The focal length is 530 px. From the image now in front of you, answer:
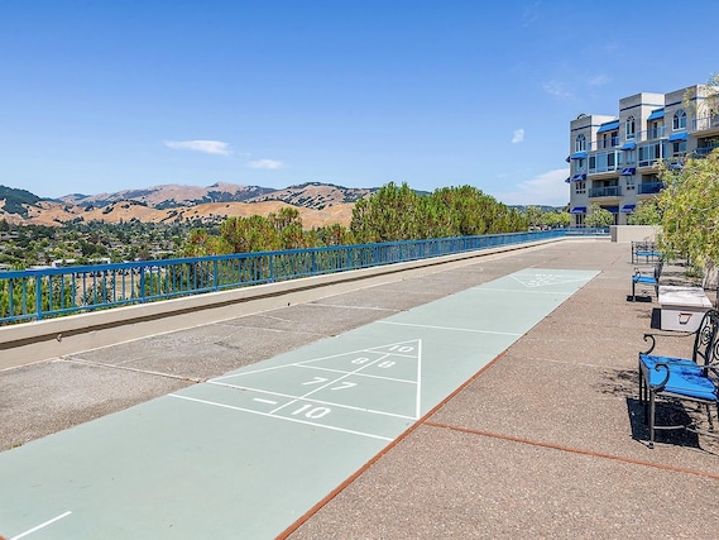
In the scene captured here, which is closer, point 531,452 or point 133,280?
point 531,452

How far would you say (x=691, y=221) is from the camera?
6.53 metres

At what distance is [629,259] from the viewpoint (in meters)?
28.4

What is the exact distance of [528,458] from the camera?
15.0 ft

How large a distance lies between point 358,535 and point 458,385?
137 inches

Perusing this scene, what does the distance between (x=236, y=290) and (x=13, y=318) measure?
4578mm

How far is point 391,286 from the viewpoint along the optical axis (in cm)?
1746

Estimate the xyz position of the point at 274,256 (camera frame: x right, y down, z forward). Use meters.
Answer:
(-2.10, -0.34, 13.24)

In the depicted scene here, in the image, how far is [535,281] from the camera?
18.6 meters

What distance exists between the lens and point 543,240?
42.3m

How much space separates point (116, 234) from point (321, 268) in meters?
26.4

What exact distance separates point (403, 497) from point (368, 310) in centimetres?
875

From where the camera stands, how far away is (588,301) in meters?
13.8

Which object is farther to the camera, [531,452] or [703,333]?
[703,333]

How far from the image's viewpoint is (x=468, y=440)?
4975 mm

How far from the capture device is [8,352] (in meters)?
7.74

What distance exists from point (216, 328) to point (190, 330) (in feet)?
1.66

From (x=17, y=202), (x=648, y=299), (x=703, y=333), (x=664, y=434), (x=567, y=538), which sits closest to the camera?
(x=567, y=538)

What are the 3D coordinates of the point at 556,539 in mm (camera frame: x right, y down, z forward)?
(1272, 1737, 3385)

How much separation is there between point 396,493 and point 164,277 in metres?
7.90

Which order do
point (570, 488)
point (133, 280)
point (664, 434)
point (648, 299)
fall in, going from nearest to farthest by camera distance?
point (570, 488) → point (664, 434) → point (133, 280) → point (648, 299)

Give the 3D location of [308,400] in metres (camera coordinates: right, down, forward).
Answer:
(-0.59, 1.51, 6.18)

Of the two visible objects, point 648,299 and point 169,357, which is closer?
point 169,357
